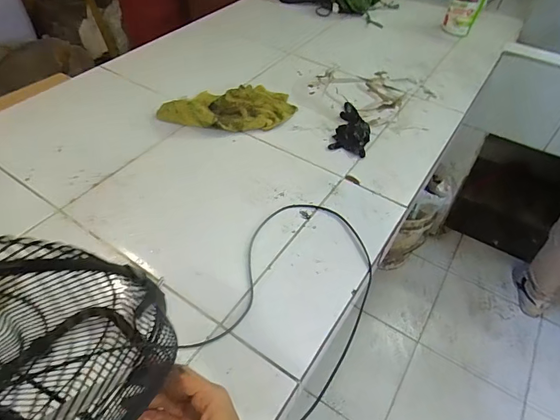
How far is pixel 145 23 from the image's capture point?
189.6 centimetres

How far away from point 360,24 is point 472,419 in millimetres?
1529

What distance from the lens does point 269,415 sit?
50.0 cm

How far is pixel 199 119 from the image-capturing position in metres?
0.873

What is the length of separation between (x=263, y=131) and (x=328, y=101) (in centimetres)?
22.4

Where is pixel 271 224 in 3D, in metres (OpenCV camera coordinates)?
(-0.016, 0.027, 0.701)

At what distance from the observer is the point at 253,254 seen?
64.9 cm

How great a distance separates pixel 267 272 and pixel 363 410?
1007 millimetres

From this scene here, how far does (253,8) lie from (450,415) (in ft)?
5.603

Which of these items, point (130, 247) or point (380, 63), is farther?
point (380, 63)

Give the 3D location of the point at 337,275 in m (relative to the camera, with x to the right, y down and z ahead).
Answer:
(0.097, 0.111, 0.631)

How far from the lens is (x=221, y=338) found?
1.819 feet

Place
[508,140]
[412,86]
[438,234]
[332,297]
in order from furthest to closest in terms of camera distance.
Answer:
[438,234] → [508,140] → [412,86] → [332,297]

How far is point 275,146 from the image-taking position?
868 millimetres

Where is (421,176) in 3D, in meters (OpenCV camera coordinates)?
(0.311, -0.074, 0.814)

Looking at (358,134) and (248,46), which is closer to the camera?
(358,134)

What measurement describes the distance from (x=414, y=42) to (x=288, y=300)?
110.6cm

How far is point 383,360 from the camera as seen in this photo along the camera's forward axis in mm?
1472

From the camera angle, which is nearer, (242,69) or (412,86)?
(412,86)

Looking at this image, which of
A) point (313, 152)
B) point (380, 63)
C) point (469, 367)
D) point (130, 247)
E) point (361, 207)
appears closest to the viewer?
point (130, 247)

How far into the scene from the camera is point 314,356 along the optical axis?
0.541 m

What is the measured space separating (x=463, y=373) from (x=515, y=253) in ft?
2.763

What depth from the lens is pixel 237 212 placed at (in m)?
0.711
